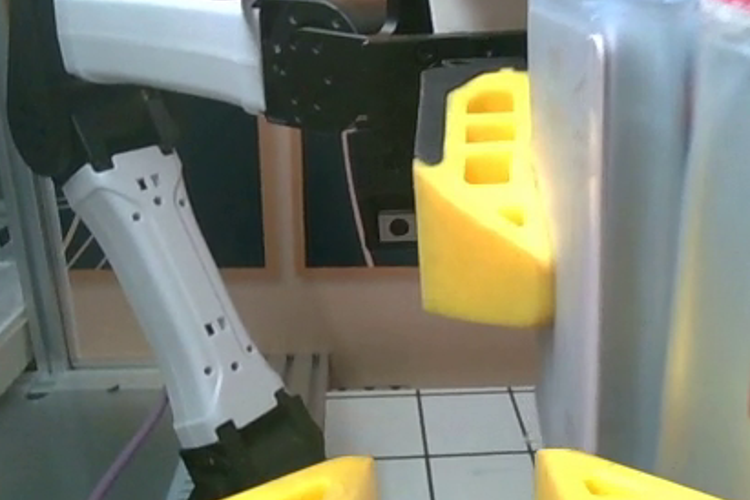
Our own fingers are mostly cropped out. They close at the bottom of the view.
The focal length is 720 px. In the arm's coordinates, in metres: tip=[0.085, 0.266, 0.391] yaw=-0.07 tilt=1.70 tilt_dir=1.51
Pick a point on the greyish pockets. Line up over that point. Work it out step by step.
Greyish pockets: pixel (623, 199)
Where the gripper would land: below the image
Error right in the image ≈ 0.019 m
Error up in the image ≈ 0.009 m
Image right, in the arm's axes = (cos(yaw), sin(yaw)) = (cos(-0.07), sin(-0.07)) = (0.998, -0.070)
Image up, in the arm's axes = (-sin(yaw), cos(yaw)) = (0.070, 0.998)
Move = error right × image right + error up × image up = 0.019 × (0.998, -0.070) + 0.009 × (0.070, 0.998) = (0.020, 0.008) m
Goal = tip + move = (0.085, 0.266) + (0.020, 0.008) = (0.105, 0.274) m
Distance to move = √(0.020² + 0.008²) = 0.022 m
Lined up to begin with (within 0.02 m)? 0.022 ≥ 0.02, so no
